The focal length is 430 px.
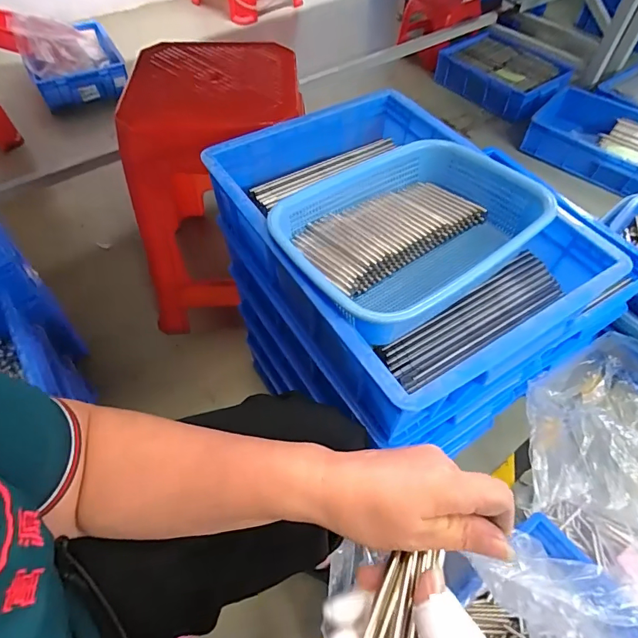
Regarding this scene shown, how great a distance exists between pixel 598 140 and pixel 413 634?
1.579 meters

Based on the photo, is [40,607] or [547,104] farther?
[547,104]

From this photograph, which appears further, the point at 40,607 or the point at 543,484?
the point at 543,484

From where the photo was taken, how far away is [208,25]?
6.171 ft

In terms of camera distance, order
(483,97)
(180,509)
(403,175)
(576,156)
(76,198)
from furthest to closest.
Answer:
(483,97) > (576,156) > (76,198) > (403,175) > (180,509)

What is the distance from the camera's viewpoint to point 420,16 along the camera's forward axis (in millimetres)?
1770

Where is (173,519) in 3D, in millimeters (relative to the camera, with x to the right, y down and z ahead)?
(-102, 139, 298)

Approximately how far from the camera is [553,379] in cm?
80.4

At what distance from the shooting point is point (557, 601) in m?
0.464

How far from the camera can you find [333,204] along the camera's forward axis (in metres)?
0.511

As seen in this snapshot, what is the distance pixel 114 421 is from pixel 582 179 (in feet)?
4.853

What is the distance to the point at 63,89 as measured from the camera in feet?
4.308

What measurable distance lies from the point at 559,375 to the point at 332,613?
721mm

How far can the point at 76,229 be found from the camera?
43.42 inches

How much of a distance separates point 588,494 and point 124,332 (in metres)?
1.018

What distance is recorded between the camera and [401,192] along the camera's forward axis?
553 mm

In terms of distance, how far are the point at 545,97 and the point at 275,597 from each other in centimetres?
165.5

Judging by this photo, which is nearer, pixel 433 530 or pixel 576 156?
pixel 433 530

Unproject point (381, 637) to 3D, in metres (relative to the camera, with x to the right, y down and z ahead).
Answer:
(0.037, 0.187, 0.250)

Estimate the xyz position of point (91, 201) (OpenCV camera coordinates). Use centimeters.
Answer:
(-58.6, -30.4, 109.9)

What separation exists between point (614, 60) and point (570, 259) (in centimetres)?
156.3

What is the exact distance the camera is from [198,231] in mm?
1142

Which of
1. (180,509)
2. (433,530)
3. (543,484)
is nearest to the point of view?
(433,530)
